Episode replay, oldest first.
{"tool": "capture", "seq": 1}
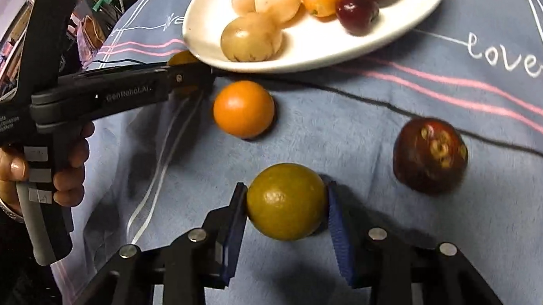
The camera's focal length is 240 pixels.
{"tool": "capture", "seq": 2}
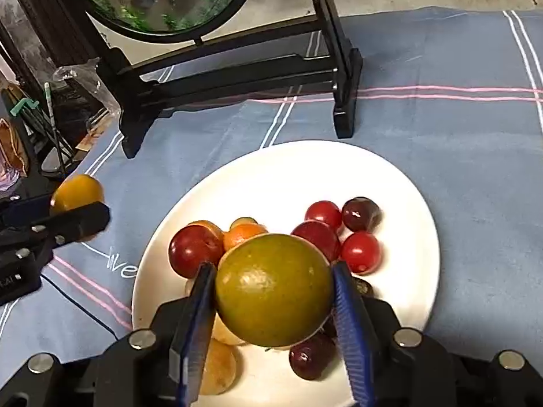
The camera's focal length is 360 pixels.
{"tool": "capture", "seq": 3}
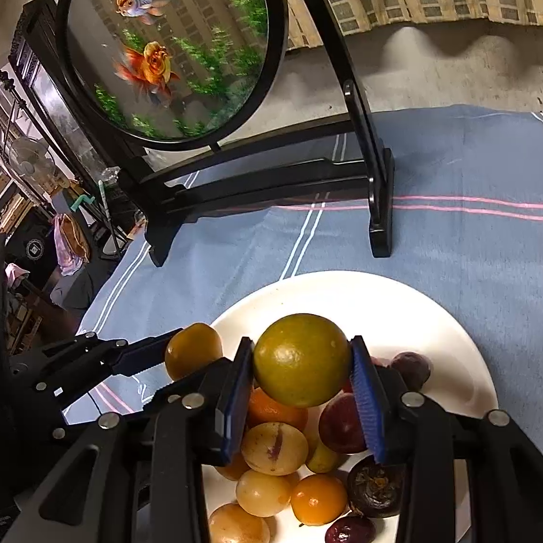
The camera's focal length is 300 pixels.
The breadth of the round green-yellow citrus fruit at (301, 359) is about 3.6 cm.
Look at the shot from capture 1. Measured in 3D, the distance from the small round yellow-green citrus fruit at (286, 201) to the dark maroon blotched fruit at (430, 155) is 7.0 cm.
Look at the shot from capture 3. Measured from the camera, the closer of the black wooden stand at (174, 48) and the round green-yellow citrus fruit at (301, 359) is the round green-yellow citrus fruit.
